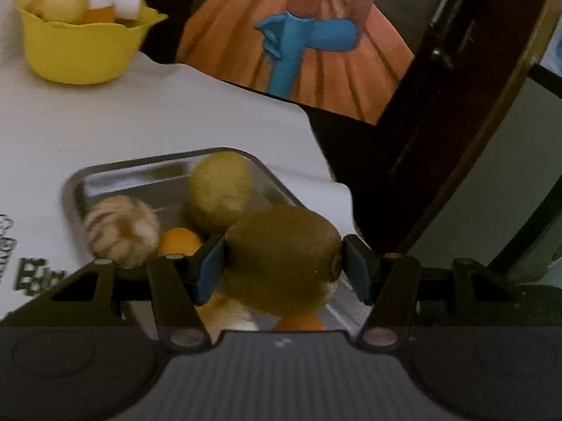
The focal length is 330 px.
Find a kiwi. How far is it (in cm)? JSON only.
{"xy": [284, 262], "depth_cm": 13.7}
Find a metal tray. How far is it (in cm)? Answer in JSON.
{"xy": [153, 180], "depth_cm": 28.4}
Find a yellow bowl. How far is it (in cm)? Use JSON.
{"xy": [87, 54], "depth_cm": 31.8}
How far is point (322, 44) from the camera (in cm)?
77.6
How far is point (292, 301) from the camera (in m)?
0.139
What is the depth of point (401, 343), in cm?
5.4
